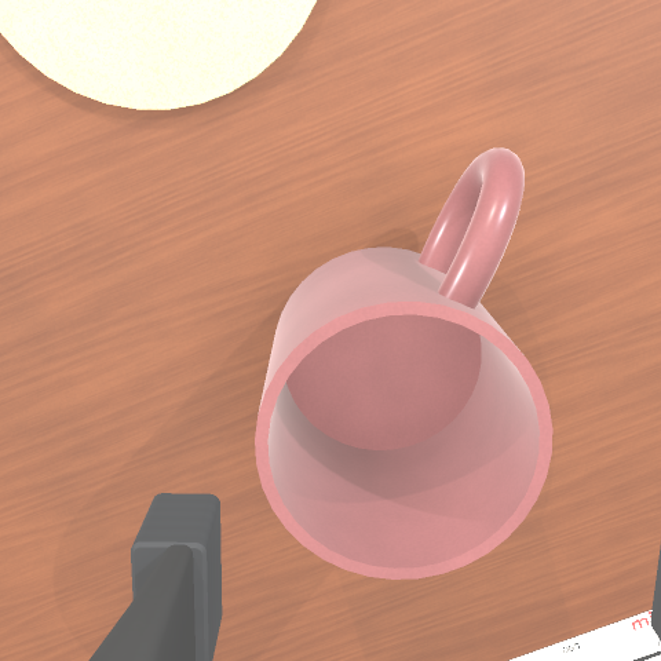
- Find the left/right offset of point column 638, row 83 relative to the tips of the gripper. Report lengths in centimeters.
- right 7.5 cm
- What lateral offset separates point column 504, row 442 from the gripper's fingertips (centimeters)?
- right 3.0 cm
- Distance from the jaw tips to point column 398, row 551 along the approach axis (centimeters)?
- 7.7 cm
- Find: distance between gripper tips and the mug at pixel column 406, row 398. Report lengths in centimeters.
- 14.4 cm
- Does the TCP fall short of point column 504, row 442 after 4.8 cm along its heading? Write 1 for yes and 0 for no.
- 1
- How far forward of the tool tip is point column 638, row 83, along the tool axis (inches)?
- 5.8 in
